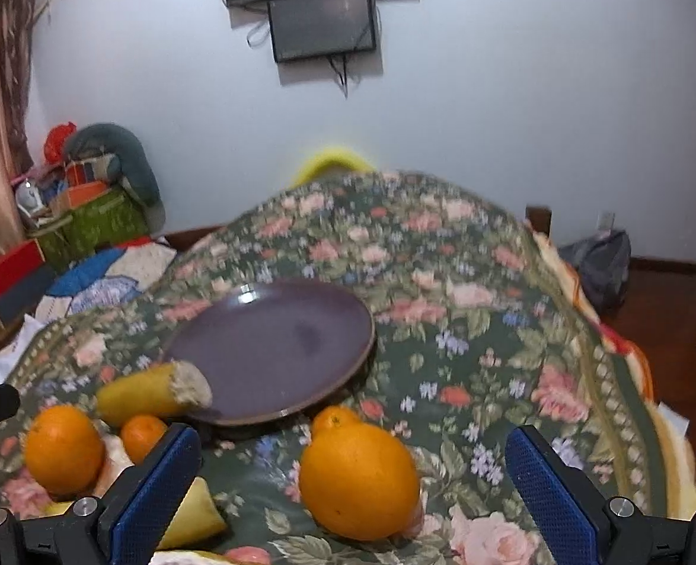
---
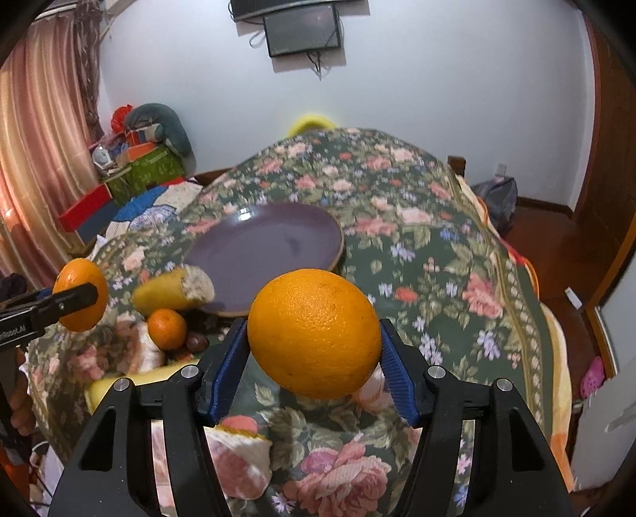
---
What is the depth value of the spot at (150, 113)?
45.6 in.

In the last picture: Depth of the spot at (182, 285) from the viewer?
7.1 in.

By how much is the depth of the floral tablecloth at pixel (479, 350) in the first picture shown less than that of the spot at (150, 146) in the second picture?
38.0 in.

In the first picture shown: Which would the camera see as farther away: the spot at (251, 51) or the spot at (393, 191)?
The spot at (251, 51).

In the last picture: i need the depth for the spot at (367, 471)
4.2 in.

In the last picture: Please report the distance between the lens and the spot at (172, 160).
56.8 in.

